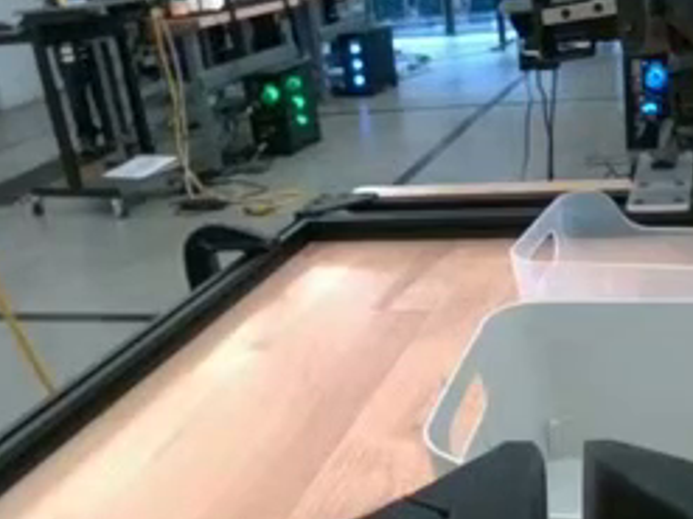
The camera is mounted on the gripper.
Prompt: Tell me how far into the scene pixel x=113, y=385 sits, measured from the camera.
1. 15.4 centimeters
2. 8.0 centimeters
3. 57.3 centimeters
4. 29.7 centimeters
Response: 3

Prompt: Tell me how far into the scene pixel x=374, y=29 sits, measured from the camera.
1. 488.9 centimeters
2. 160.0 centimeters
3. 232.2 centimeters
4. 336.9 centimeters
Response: 1

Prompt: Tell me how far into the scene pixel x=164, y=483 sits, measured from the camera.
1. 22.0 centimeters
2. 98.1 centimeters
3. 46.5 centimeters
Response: 3

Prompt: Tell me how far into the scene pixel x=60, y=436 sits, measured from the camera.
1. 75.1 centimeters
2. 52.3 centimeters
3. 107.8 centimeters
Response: 2

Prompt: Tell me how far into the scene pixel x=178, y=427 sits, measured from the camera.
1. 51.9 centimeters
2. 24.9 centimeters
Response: 1

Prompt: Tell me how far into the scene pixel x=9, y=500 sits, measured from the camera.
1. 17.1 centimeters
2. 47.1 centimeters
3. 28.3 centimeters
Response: 2

